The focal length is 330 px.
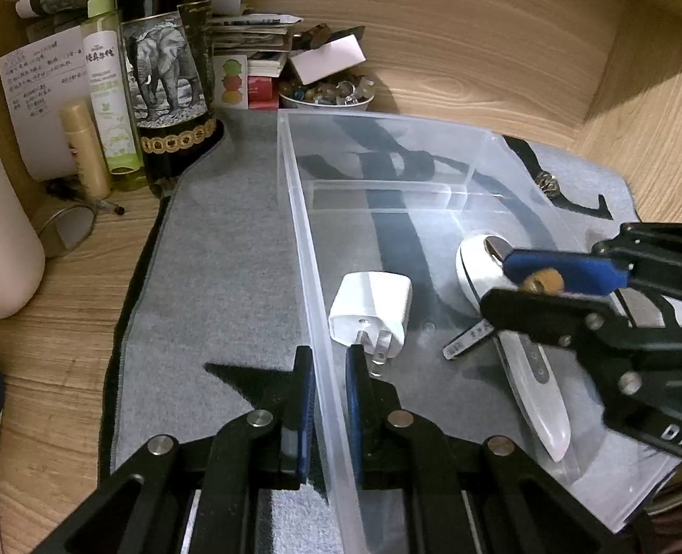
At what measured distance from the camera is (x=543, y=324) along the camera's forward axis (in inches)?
3.89

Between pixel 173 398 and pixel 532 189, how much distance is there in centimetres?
24.9

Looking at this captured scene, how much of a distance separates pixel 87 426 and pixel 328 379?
0.16 metres

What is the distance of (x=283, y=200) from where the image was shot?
0.779 ft

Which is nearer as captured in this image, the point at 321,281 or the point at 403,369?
the point at 403,369

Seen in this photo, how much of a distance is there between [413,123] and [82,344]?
26.9 centimetres

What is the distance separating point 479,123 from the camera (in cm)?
42.8

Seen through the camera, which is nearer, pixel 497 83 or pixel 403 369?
pixel 403 369

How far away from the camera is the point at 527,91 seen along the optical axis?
38.3 cm

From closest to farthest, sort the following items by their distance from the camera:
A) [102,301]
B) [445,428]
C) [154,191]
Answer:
[445,428], [102,301], [154,191]

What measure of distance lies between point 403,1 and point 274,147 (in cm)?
25.4

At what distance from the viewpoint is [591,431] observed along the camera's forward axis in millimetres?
151

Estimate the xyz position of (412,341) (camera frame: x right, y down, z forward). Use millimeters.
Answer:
(41, 37, 183)

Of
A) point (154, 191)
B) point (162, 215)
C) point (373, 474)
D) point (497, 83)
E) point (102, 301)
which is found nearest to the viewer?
point (373, 474)

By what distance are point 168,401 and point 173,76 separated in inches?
8.03

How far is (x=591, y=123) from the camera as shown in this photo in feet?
1.30

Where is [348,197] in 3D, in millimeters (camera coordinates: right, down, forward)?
(6, -61, 244)

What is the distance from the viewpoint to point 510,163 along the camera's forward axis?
202 millimetres

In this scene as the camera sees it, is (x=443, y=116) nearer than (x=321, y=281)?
No

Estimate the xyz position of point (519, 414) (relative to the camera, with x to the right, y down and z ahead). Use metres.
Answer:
(0.105, 0.081, 0.159)

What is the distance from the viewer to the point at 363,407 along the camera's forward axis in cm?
8.3

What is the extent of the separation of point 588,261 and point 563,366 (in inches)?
4.43

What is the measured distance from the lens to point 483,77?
1.211 feet
